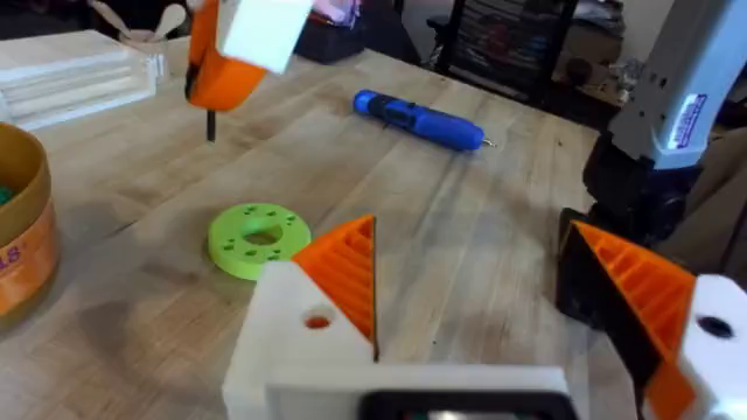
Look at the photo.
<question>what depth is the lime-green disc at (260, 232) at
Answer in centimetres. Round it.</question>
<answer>Close to 40 cm.</answer>
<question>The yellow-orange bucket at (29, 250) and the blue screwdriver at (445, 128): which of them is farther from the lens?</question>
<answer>The blue screwdriver lies farther out.</answer>
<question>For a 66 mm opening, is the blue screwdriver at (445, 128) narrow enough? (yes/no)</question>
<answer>Yes</answer>
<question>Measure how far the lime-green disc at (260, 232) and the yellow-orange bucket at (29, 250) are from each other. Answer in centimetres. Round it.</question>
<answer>It comes to 17 cm.</answer>
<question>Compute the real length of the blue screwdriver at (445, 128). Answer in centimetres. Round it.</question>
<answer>Somewhere around 25 cm.</answer>
